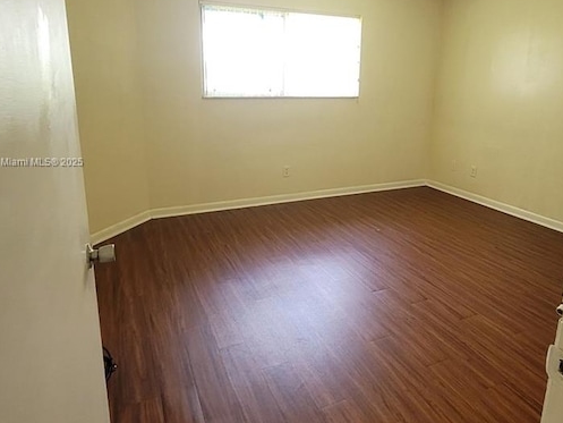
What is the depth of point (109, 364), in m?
1.700
